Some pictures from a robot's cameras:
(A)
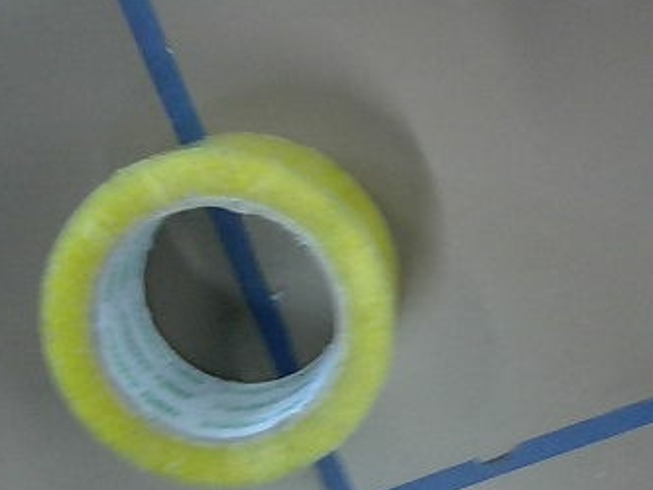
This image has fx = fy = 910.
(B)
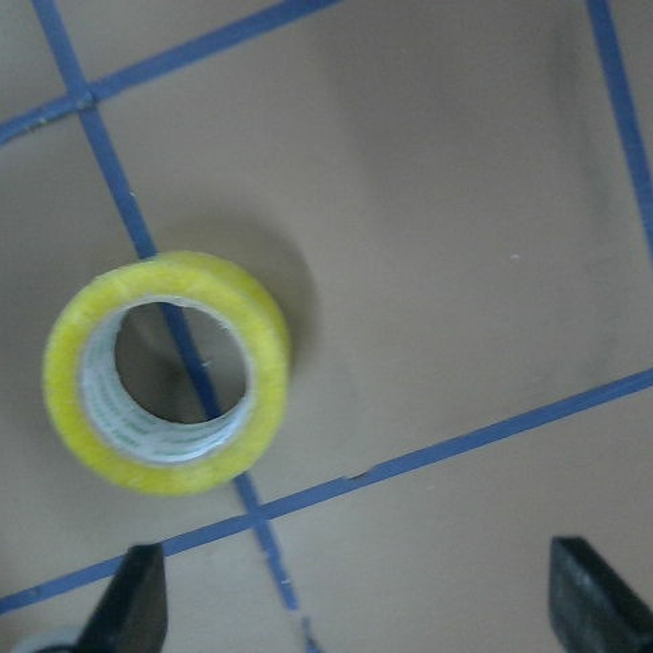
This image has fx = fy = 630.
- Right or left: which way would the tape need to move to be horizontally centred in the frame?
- right
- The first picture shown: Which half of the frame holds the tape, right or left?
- left
